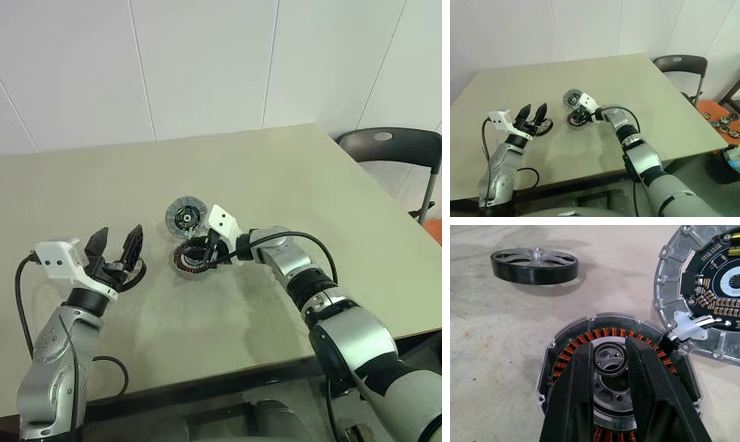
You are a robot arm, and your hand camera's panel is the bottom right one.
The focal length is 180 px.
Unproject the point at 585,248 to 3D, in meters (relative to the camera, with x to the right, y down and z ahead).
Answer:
(-0.010, -0.124, 0.259)

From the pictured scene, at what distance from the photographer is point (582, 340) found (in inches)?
4.75

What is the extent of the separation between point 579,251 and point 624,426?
235mm

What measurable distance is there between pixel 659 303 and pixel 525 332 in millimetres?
110

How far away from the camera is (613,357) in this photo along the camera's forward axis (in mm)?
110

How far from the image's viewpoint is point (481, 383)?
125 mm

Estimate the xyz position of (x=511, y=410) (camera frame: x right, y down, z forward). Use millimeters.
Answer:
(-52, 50, 113)

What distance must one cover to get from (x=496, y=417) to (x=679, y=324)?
0.423 ft

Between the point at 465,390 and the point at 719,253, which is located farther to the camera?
the point at 465,390

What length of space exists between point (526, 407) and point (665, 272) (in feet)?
0.414

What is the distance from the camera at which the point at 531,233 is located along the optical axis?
29.5 centimetres

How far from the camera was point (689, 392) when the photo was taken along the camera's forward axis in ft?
0.329

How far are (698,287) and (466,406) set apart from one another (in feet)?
0.542

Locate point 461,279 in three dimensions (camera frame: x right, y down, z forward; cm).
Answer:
(-15.2, -6.3, 20.4)

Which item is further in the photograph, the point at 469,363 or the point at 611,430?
the point at 469,363

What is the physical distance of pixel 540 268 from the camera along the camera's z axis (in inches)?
5.98

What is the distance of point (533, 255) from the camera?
18.5 centimetres

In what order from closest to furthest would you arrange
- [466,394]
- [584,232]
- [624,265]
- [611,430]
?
[611,430] < [466,394] < [624,265] < [584,232]

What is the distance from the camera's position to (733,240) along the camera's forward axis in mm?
90

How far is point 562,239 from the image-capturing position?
0.279m

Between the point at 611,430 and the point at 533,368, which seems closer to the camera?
the point at 611,430

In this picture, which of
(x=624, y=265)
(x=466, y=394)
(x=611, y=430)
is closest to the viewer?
(x=611, y=430)

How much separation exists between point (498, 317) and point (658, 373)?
153 mm
